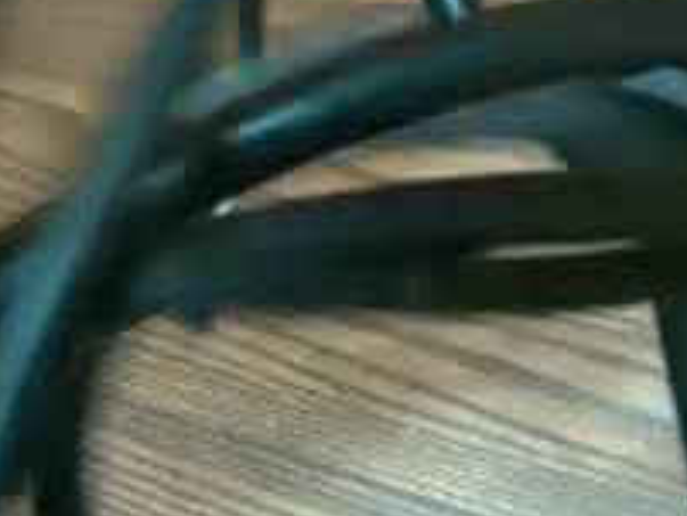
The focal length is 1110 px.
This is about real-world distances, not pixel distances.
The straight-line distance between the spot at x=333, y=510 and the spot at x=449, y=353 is 47 mm.
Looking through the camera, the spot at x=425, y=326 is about 247 mm away.
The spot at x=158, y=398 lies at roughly 275 mm from the camera.
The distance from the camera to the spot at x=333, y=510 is 256 mm.
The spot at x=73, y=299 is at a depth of 91 mm.
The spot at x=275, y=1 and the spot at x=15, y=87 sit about 78 mm from each other.
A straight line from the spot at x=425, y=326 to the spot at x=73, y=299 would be 162 mm long.
